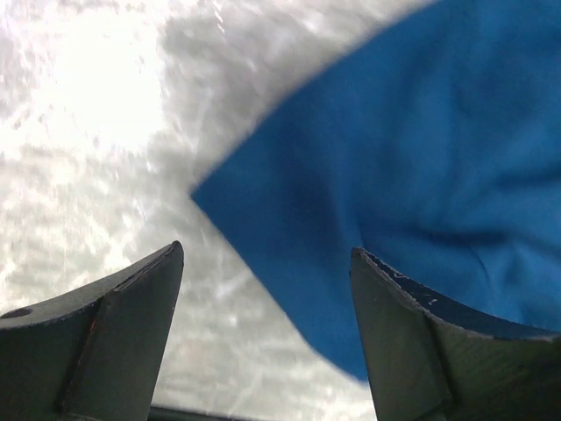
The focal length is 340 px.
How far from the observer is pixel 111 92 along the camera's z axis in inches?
5.75

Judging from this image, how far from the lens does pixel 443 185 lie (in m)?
0.182

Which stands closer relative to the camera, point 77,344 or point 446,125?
point 77,344

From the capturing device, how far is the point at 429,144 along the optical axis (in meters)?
0.170

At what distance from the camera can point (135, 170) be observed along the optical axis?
0.540ft

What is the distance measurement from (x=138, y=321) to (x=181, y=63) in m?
0.104

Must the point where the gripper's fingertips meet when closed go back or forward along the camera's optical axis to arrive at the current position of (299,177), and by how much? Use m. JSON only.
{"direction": "forward", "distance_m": 0.025}

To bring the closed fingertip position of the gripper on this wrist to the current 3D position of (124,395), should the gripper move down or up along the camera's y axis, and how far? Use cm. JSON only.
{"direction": "down", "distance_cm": 3.3}

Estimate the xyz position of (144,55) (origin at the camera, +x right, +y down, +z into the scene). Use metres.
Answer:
(-0.056, -0.065, 0.140)

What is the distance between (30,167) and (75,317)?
120 mm

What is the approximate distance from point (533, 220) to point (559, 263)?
3.8cm

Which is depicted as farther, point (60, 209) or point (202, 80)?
point (60, 209)

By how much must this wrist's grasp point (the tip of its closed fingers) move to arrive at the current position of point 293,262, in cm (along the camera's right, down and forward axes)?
(1.4, 1.1, 5.0)

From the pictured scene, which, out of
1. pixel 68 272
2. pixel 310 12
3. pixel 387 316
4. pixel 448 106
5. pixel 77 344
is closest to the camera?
pixel 77 344

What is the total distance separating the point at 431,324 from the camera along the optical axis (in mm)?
71

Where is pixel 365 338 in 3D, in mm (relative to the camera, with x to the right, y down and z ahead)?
(31, 45, 123)

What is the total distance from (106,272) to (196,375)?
106 millimetres

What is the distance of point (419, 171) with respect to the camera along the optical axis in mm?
177

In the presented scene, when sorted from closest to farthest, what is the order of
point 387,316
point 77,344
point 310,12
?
point 77,344, point 387,316, point 310,12

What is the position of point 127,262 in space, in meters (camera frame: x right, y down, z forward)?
(-0.084, 0.028, 0.190)

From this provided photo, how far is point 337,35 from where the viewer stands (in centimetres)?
14.5

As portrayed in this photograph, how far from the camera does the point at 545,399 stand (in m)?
0.045

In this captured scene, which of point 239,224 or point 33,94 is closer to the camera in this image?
point 33,94

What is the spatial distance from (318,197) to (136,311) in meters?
0.108

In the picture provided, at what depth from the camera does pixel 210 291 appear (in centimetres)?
20.7

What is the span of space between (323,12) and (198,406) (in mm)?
274

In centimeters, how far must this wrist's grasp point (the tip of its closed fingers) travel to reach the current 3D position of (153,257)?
4.7
